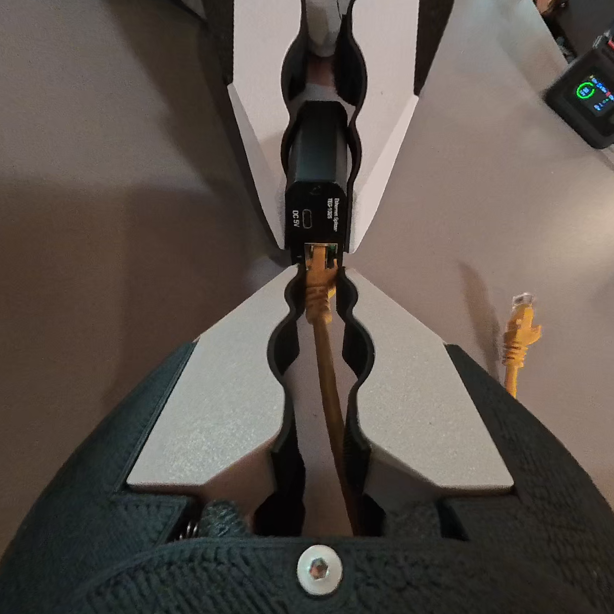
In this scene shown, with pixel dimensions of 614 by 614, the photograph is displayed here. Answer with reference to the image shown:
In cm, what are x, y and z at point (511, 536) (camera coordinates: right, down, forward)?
(3.1, 3.4, 5.6)

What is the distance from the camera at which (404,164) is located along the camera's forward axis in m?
0.23

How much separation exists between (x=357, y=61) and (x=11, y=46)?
148mm

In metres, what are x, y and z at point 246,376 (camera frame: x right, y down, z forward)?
(-0.013, 0.015, 0.087)

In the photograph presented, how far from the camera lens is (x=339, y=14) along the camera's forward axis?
16.3 cm

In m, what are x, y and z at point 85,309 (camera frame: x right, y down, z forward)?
(-0.078, 0.000, 0.141)

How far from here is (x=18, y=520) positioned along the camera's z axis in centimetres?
11.4

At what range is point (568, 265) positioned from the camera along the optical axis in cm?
25.7

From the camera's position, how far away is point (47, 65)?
17.1 centimetres

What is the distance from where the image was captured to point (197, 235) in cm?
16.7

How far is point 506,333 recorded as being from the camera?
197 millimetres

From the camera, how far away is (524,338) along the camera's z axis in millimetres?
190

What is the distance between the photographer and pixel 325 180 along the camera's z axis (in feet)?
0.41

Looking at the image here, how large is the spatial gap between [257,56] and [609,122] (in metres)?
0.34
